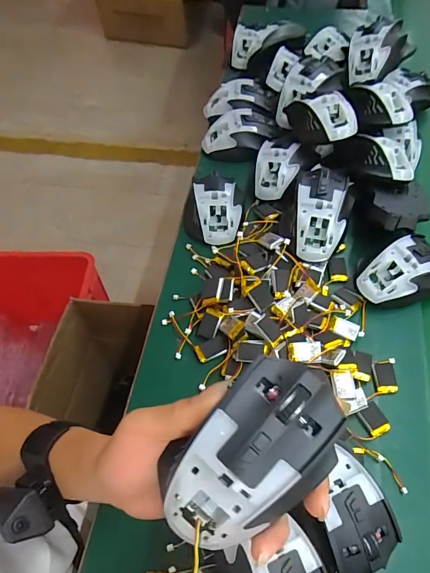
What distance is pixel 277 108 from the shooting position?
24.39 inches

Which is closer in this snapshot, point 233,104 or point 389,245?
point 389,245

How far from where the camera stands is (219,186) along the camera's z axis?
0.51m

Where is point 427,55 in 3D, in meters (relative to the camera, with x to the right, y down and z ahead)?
(0.462, -0.475, 0.927)

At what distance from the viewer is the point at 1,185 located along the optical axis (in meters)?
1.87

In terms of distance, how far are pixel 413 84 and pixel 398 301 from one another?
38.7 cm

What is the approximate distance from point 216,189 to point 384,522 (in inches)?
16.15

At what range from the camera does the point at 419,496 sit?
299mm

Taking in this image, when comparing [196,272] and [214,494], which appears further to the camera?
[196,272]

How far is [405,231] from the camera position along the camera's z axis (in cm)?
44.1

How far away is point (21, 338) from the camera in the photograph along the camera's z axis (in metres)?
1.25

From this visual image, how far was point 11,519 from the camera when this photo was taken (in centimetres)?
23.3

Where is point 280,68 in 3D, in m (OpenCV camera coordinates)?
(0.104, -0.316, 0.662)

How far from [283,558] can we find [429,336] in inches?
11.41

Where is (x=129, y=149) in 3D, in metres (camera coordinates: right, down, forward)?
(-0.406, -0.620, 2.047)

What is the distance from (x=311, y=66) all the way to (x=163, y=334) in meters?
0.44

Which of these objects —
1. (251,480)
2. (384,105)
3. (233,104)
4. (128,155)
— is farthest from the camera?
(128,155)

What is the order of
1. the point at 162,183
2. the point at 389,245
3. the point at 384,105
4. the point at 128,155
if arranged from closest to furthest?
the point at 389,245, the point at 384,105, the point at 162,183, the point at 128,155

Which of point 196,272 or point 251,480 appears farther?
point 196,272

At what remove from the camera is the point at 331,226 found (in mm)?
437

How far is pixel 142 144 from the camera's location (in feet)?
6.53

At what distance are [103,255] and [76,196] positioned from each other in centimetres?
34.2

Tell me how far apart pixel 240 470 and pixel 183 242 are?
14.52 inches
